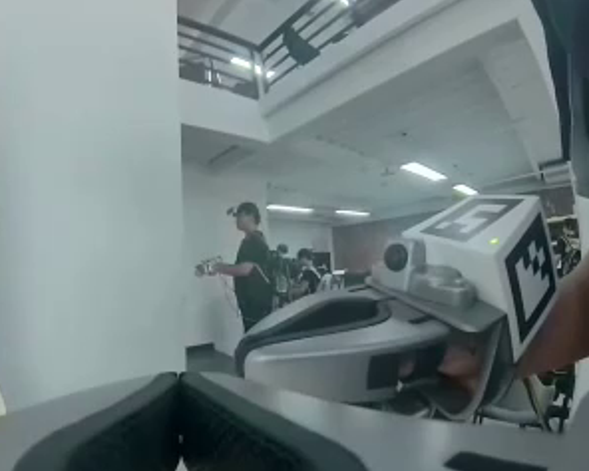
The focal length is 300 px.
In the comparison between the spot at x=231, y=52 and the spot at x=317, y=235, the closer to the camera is the spot at x=231, y=52.
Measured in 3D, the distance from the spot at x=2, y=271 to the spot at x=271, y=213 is 469 cm.
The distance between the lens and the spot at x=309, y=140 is 364 cm.
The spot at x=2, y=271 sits 35 cm from the camera.
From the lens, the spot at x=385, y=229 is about 560 cm away.
